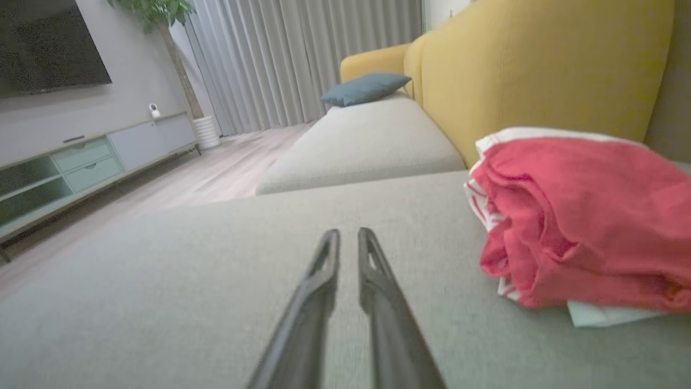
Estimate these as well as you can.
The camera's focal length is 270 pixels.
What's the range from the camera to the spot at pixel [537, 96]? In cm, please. 47.3cm
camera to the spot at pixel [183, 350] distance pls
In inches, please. 8.8in
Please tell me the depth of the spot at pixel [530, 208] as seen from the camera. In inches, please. 7.3in
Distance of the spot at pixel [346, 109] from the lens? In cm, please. 142.1cm
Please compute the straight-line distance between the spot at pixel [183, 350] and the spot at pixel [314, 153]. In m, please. 0.612m
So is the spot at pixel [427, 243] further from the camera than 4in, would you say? yes
